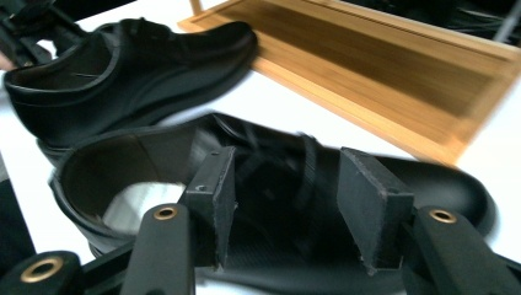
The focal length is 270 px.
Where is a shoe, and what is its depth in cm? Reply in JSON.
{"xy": [141, 71], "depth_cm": 26.3}
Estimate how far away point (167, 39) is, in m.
0.283
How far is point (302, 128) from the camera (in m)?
0.289
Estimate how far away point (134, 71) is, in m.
0.257
